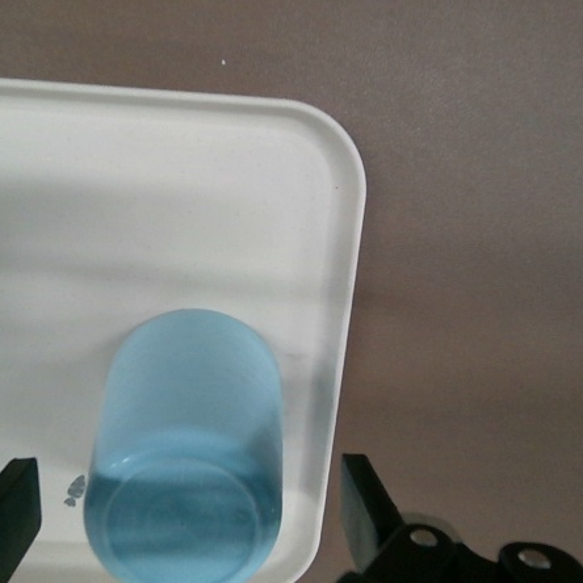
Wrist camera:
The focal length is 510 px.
If this photo were mirrored side-to-side, on which side of centre would the light blue cup be: right or left? Right
Which side of centre, left or right, is the only one the part of the tray near [24, 218] is present in? Left
